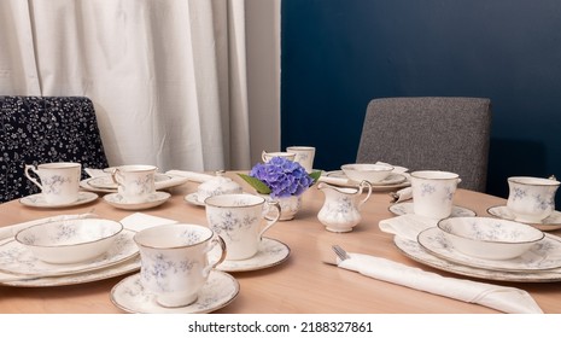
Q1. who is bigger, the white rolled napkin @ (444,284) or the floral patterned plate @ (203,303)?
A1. The white rolled napkin comes out bigger.

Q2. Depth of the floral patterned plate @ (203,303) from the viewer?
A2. It's about 743mm away.

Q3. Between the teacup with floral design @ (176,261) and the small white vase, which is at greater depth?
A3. The more distant is the small white vase.

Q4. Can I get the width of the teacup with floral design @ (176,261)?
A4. It's about 90mm across.

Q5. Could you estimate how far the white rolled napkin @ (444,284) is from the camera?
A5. 773mm, roughly.

